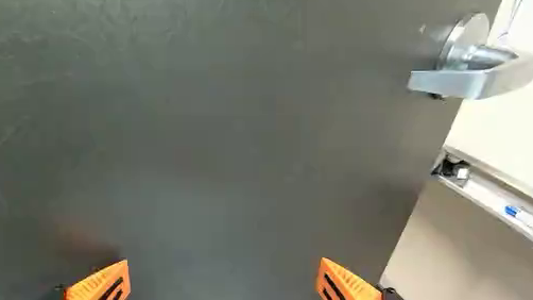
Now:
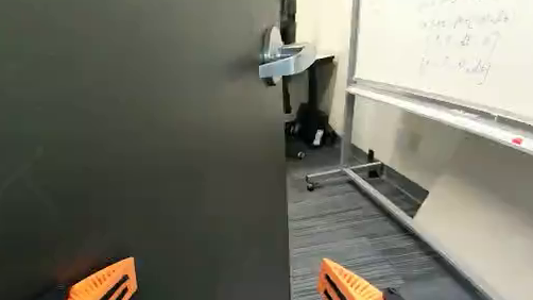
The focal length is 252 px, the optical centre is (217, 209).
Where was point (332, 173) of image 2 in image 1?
hidden
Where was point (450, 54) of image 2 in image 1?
hidden
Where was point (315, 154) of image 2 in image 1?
hidden
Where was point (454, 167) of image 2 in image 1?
hidden
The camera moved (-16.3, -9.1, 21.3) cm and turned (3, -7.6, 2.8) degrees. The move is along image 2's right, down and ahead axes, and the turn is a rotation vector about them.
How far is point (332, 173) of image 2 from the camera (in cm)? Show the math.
In image 1: hidden, so can't triangulate
Estimated depth ~ 190.7 cm
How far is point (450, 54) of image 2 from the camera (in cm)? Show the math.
In image 1: hidden, so can't triangulate
Estimated depth ~ 88.3 cm
